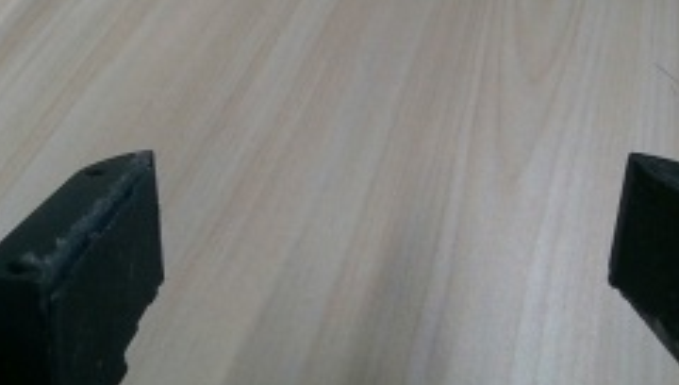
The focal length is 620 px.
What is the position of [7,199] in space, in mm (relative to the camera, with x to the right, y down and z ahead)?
(-81, 2, 149)

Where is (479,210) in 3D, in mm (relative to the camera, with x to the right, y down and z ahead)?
(38, 5, 168)

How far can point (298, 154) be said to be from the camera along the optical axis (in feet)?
0.553

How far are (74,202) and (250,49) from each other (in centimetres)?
11.9

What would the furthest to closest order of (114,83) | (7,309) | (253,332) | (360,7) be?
(360,7), (114,83), (253,332), (7,309)

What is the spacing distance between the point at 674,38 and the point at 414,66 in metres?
0.101

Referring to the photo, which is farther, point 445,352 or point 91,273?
point 445,352

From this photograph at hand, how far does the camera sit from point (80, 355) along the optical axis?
0.069 metres

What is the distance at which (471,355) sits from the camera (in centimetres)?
14.8

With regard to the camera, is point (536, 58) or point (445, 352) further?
point (536, 58)

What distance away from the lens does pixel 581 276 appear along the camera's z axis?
0.534ft

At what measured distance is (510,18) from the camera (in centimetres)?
20.9

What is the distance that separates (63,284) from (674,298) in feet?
0.245

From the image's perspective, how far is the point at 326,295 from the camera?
0.150m

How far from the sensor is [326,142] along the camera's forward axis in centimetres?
17.2

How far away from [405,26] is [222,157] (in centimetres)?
7.8

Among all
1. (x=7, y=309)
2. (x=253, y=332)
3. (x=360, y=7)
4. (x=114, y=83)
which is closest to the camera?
(x=7, y=309)

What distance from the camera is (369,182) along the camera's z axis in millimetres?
168

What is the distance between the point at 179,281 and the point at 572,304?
98mm

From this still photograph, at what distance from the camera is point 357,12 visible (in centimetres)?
19.9

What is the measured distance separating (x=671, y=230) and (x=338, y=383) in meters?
0.082

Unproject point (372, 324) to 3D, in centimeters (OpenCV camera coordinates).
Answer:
(0.8, 3.1, 14.8)

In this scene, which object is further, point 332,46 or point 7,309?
point 332,46
